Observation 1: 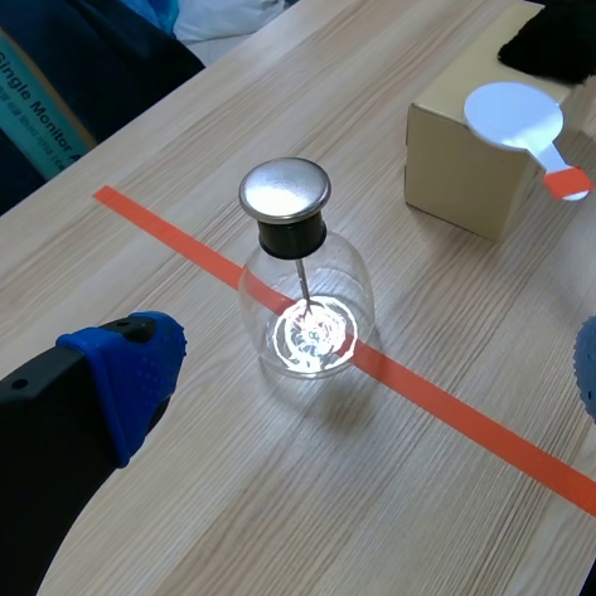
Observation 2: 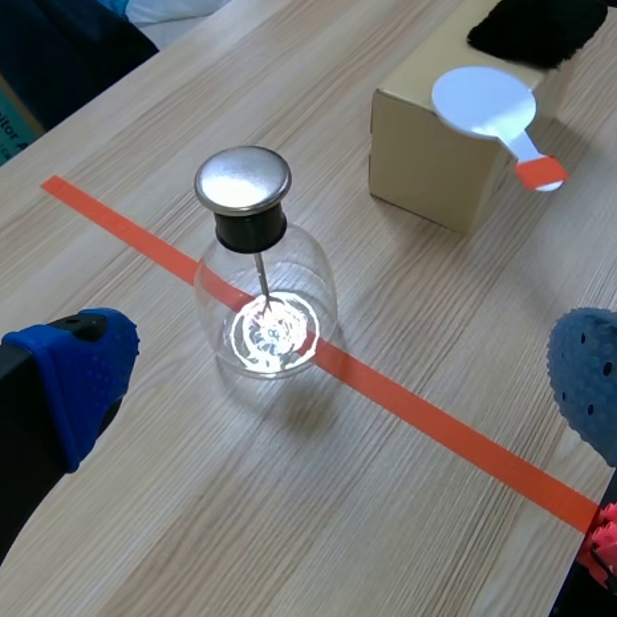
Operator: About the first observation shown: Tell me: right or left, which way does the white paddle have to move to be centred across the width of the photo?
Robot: left
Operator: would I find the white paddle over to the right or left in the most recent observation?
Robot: right
